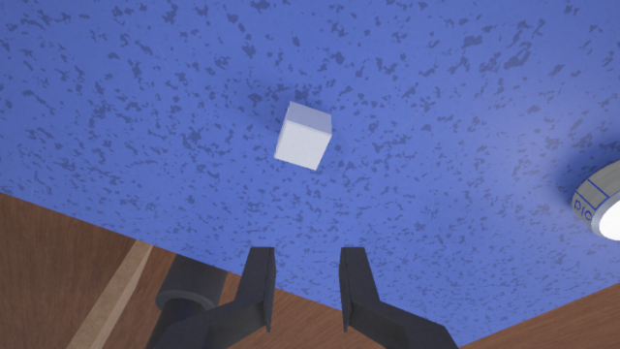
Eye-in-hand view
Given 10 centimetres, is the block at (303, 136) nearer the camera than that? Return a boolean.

false

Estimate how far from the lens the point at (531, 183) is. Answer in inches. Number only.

10.9

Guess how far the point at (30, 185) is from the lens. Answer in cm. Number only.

30.2

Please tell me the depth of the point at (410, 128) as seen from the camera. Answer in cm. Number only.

24.4

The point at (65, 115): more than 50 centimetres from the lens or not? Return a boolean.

false

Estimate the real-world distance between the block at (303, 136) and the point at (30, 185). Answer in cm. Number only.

31.2

